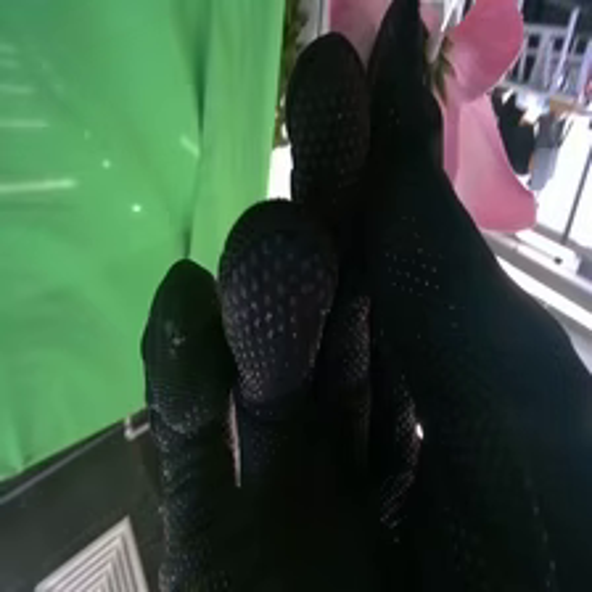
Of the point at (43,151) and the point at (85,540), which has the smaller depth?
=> The point at (43,151).
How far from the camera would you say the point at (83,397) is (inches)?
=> About 47 inches.
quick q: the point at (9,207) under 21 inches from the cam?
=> No.
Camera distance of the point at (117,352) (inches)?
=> About 48 inches.
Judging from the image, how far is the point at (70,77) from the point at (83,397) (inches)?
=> About 27 inches.
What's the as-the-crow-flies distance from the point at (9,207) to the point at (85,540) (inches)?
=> About 73 inches.
